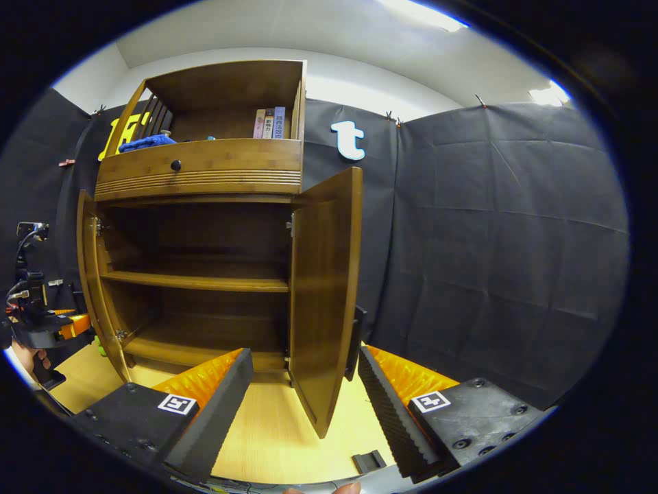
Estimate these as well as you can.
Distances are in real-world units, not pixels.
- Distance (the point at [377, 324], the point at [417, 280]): 42.2 cm
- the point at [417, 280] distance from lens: 105.6 cm
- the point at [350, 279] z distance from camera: 21.5 cm
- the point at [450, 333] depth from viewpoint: 84.8 cm
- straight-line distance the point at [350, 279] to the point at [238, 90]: 90.7 cm
